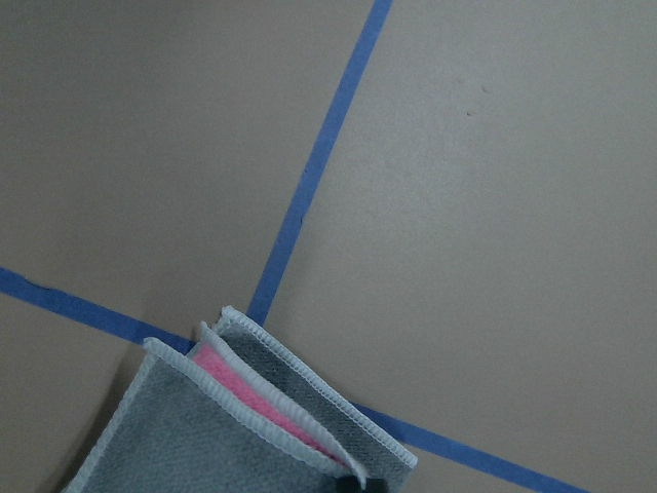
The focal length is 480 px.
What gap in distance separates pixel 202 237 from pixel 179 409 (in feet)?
0.269

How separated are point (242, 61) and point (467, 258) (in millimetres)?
167

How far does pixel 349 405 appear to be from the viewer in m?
0.242

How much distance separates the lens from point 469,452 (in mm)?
260

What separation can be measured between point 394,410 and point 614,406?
0.469 ft

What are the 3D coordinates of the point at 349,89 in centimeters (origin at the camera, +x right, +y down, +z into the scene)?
(1.2, -9.1, 27.2)

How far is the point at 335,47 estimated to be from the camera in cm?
27.3

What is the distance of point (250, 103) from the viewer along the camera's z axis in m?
0.255

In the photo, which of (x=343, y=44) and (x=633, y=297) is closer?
(x=343, y=44)

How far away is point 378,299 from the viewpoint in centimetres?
25.9

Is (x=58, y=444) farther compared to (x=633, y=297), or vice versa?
(x=633, y=297)

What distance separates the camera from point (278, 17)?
0.872 ft

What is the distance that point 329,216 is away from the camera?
0.847 ft

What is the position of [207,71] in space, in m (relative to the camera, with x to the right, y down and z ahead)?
(-0.064, -0.093, 0.251)

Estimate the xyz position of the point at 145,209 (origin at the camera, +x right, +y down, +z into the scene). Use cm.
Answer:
(-9.0, -1.9, 23.3)

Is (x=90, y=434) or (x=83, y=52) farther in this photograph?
(x=83, y=52)

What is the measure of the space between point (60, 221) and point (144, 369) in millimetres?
80

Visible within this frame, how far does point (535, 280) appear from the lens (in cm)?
28.6

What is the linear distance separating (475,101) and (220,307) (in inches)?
7.71

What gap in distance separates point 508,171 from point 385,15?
11.9 centimetres

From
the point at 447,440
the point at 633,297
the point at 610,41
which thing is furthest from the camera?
the point at 610,41

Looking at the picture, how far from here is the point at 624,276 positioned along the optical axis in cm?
30.3

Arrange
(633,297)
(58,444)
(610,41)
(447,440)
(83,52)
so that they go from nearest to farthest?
1. (58,444)
2. (83,52)
3. (447,440)
4. (633,297)
5. (610,41)
